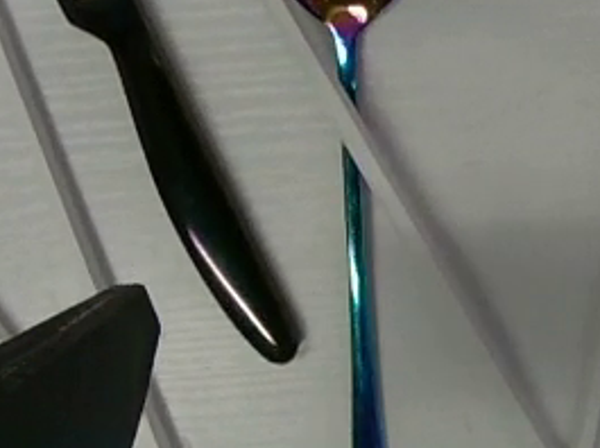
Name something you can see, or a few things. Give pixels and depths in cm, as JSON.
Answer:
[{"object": "black knife", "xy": [130, 75], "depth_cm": 22.3}]

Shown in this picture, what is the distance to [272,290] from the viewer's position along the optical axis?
0.238 meters

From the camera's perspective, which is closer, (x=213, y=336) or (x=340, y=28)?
(x=340, y=28)

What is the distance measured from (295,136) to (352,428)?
0.084 meters

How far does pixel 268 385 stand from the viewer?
9.86 inches

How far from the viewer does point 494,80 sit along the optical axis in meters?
0.210

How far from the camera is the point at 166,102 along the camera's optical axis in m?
0.224

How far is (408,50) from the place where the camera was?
0.211 m

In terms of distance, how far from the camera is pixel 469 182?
22.0 cm

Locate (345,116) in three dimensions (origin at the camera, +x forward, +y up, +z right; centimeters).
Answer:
(21.8, 2.6, 1.1)

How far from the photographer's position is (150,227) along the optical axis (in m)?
0.241

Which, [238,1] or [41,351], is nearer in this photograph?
[41,351]

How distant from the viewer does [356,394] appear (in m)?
0.245

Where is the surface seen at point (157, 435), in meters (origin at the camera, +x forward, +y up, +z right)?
(0.263, -0.060, -0.040)

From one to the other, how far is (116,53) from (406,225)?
83 mm

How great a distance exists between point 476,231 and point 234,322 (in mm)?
68

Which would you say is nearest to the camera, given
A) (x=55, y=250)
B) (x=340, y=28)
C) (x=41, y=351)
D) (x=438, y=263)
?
(x=41, y=351)
